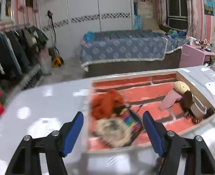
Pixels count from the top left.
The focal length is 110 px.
In this image, the depth of the orange bow near x=107, y=103 is roughly 0.219 m.
Relative to the camera, the pale fluffy scrunchie near x=112, y=131 sits at a depth of 0.188 m.
Seen from the camera, the rainbow-striped headband near x=132, y=120 lies at a depth of 0.201 m.
Between the spot at x=177, y=10 and the spot at x=109, y=127, the nearer to the camera turns out to be the spot at x=109, y=127.
